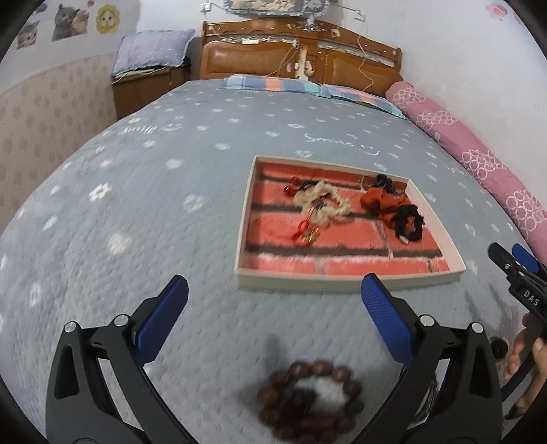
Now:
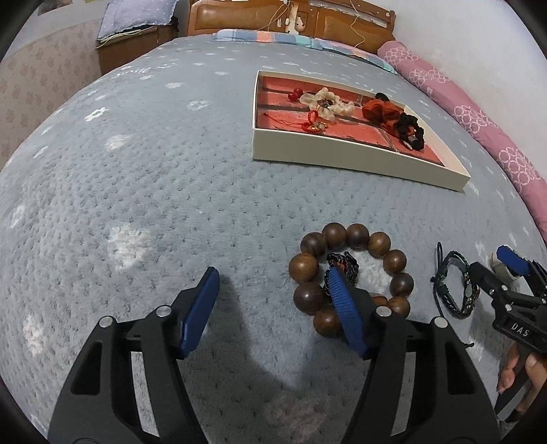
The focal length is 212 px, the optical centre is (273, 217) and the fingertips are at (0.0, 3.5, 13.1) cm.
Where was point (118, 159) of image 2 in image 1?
[120, 268]
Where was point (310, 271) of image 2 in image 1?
[273, 400]
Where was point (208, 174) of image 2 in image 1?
[198, 305]
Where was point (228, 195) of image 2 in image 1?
[214, 329]
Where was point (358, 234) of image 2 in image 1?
[321, 369]
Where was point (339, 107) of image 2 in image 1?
[333, 208]
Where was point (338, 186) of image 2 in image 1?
[316, 314]
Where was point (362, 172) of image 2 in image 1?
[344, 293]
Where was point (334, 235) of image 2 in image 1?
[298, 373]
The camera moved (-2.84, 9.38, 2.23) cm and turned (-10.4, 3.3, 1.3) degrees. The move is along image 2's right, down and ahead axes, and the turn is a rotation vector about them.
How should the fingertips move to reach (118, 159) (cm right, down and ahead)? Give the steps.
In image 1: (120, 268)
Lens distortion: too large to triangulate
Estimated depth ≈ 17.7 cm
Right of the camera ≈ -16.7 cm
Down from the camera ≈ -6.3 cm
From the fingertips = (right, down, depth) − fingertips = (-16.7, -6.3, 17.7) − (0.0, 3.5, 13.1) = (-16.7, -9.8, 4.6) cm
Would the fingertips close on that exact spot? no
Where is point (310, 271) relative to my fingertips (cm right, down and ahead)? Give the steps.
In image 1: (273, 400)
Lens distortion: too large to triangulate
Estimated depth ≈ 12.7 cm
Right of the camera = (x − centre x) × depth ÷ focal length = (310 − 273) × 12.7 ÷ 212 = 2.2 cm
Down from the camera = (y − centre y) × depth ÷ focal length = (271 − 217) × 12.7 ÷ 212 = 3.2 cm
From the fingertips = (right, down, depth) − fingertips = (2.2, 3.2, 12.7) − (0.0, 3.5, 13.1) = (2.2, -0.3, -0.4) cm
Would the fingertips close on that exact spot? maybe
